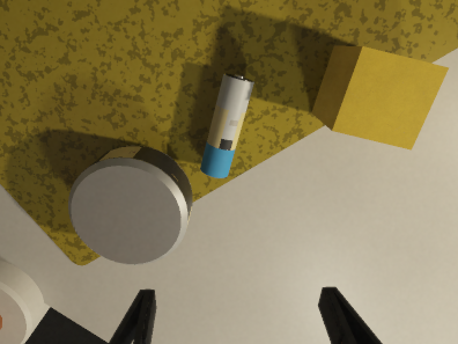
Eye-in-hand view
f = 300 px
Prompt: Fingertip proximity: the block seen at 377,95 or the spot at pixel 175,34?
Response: The block seen at 377,95

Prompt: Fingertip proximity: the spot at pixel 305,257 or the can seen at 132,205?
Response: The can seen at 132,205

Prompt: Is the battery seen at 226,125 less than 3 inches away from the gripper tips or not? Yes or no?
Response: No

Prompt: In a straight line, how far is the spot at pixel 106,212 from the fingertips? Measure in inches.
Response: Approx. 5.5 inches

